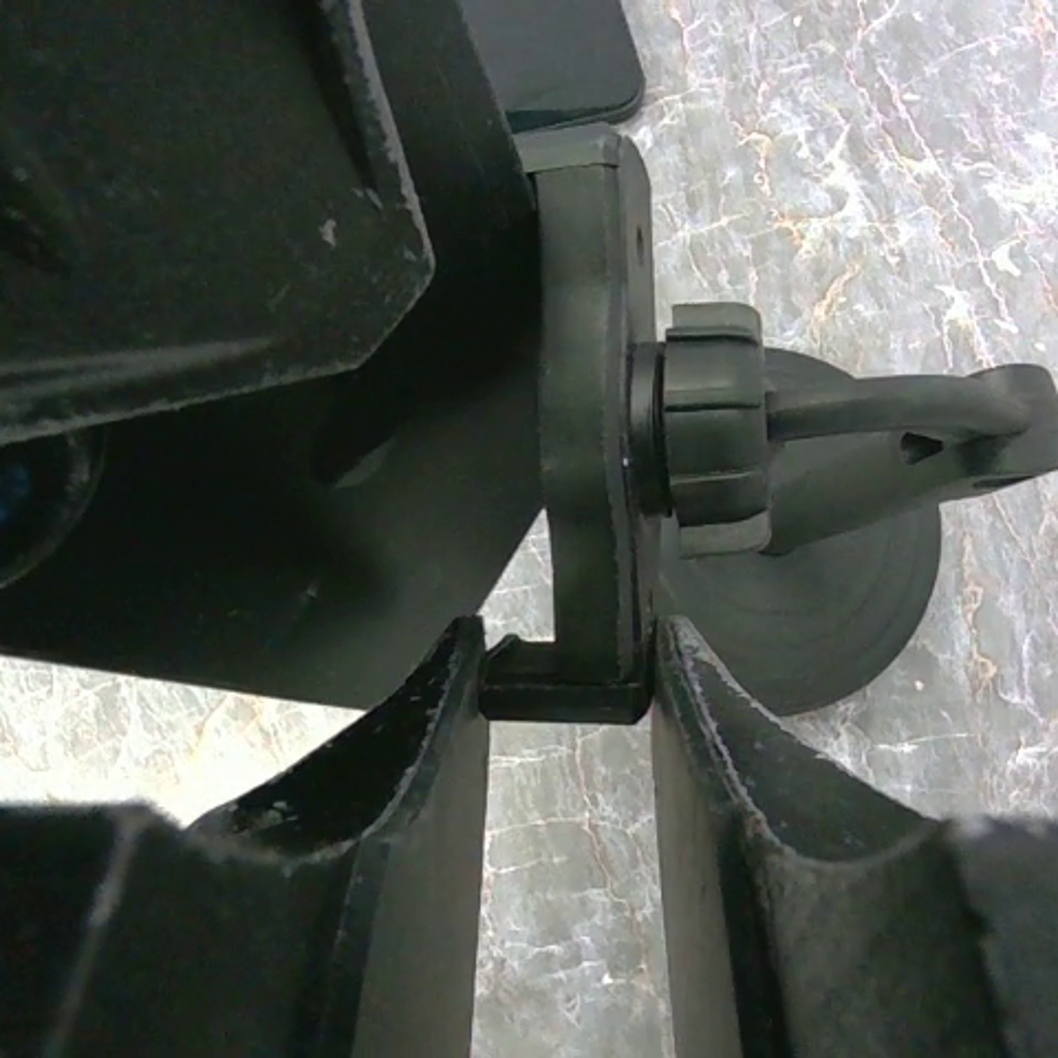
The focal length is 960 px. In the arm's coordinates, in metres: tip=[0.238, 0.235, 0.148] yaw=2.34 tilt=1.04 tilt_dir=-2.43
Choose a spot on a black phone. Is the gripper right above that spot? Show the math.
Black phone: at (587, 60)
Where the gripper would land: (576, 639)
Error right in the picture ≈ 0.014 m
Error up in the picture ≈ 0.190 m
Picture right, in the arm's axes = (cos(yaw), sin(yaw)) = (cos(2.34), sin(2.34)) = (-0.696, 0.718)
Picture up, in the arm's axes = (-sin(yaw), cos(yaw)) = (-0.718, -0.696)
Move = error right × picture right + error up × picture up = 0.014 × (-0.696, 0.718) + 0.190 × (-0.718, -0.696) = (-0.146, -0.122) m
New position = tip + move = (0.238, 0.235) + (-0.146, -0.122) = (0.092, 0.113) m
Length of the move = √((-0.146)² + (-0.122)²) = 0.190 m
Lined up (within 0.02 m)? 0.190 ≥ 0.02, so no
